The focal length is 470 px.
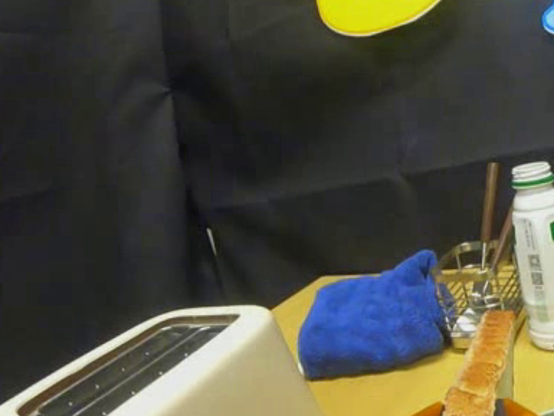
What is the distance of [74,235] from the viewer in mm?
912

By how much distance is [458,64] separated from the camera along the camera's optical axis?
0.644m

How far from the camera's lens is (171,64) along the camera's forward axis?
3.498ft

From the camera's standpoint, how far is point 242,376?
239 millimetres

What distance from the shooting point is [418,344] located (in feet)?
1.461

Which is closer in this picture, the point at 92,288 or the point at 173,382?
the point at 173,382

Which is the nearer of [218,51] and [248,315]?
[248,315]

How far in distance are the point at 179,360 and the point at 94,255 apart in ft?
2.579

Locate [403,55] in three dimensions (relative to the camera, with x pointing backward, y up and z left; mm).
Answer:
(-703, 282, -186)

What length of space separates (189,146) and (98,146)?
8.78 inches

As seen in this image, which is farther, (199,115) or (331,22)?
(199,115)

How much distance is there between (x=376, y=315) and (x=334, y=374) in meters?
0.086

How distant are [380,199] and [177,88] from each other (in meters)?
0.588

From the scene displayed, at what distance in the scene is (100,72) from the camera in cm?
96.4

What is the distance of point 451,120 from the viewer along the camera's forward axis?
0.672m

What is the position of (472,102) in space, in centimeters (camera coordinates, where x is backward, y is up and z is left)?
(-64.2, 18.4, -28.1)

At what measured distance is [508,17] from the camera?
0.573 meters
